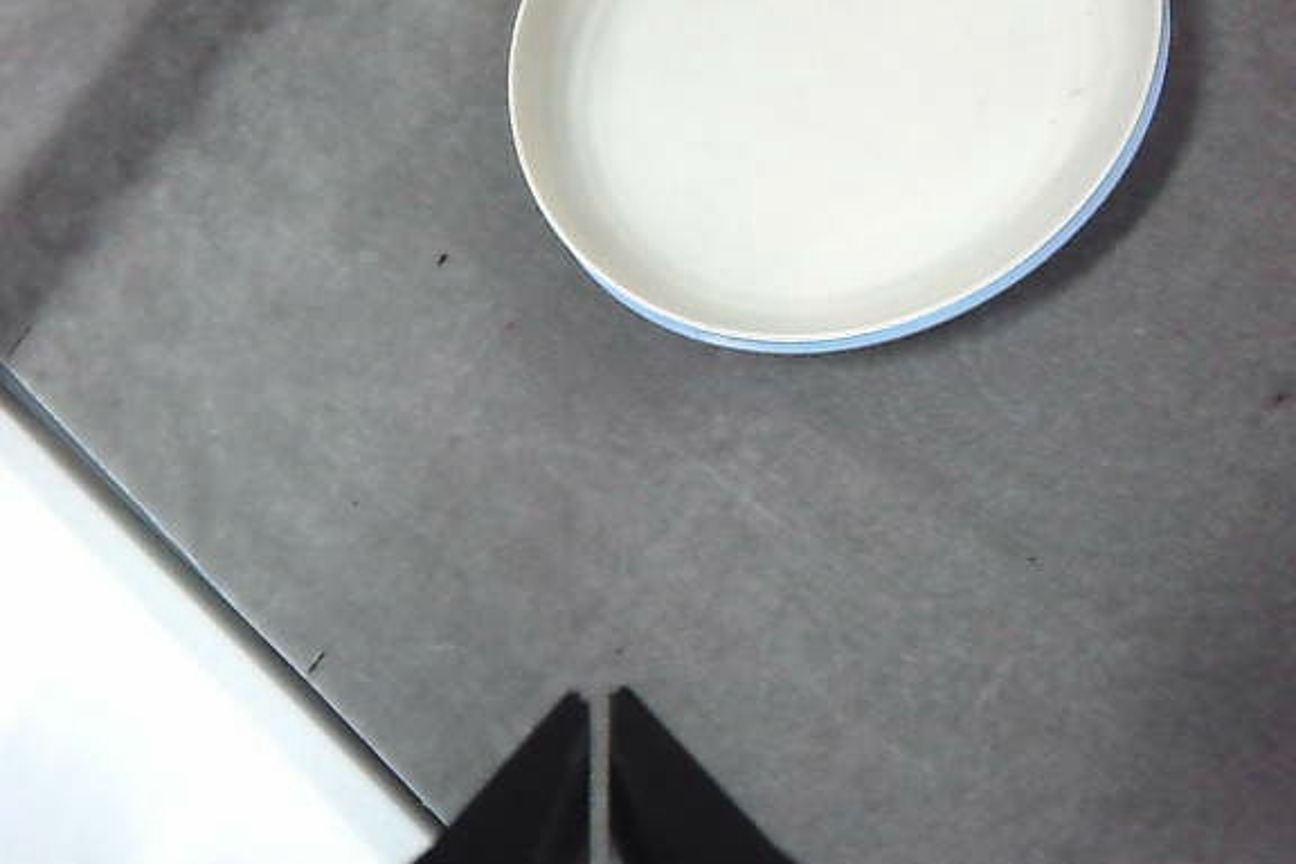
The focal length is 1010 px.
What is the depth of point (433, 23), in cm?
41.7
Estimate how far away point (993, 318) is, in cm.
31.3
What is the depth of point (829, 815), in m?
0.293
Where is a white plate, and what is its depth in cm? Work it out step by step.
Pixel: (797, 147)
Endpoints: (518, 148), (1135, 148)
Apparent size = 1135 - 518 = 617 px
Real size: about 19.3 cm
Distance from the camera = focal length * real size / apparent size = 1010 * 19.3 / 617 = 31.6 cm
